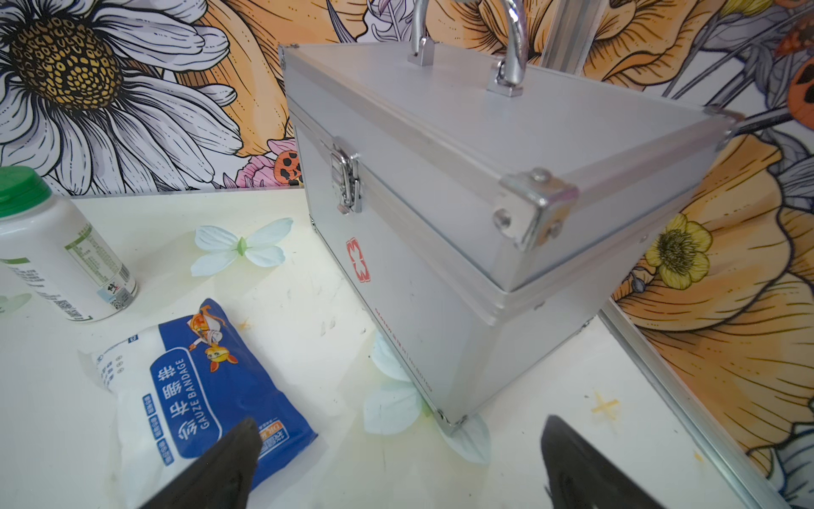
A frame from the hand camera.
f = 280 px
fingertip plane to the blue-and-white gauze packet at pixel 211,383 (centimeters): 6.3
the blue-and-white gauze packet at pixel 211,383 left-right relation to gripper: left
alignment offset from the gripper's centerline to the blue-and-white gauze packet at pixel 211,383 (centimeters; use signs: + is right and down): [-11.7, 5.1]
